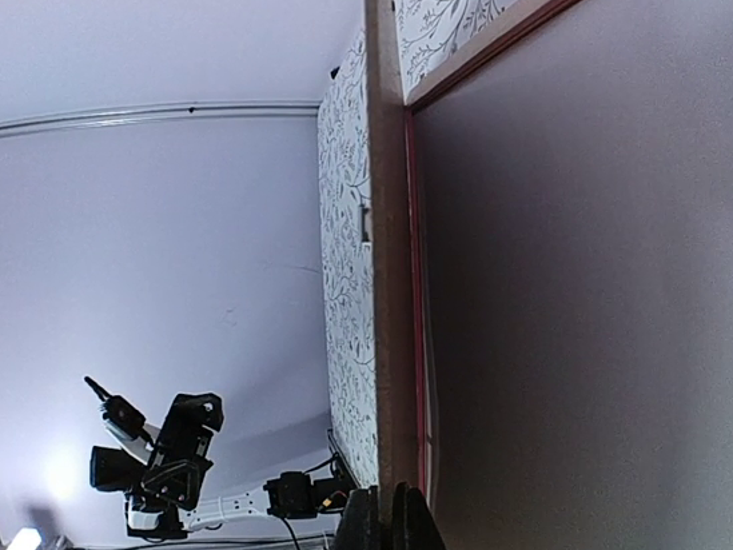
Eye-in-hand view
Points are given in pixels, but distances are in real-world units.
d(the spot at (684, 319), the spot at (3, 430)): 123.0 centimeters
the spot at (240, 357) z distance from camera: 95.5 centimeters
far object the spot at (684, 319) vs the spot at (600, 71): the spot at (600, 71)
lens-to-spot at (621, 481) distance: 17.4 centimeters
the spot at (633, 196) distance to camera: 16.7 centimeters
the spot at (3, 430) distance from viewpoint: 79.8 centimeters
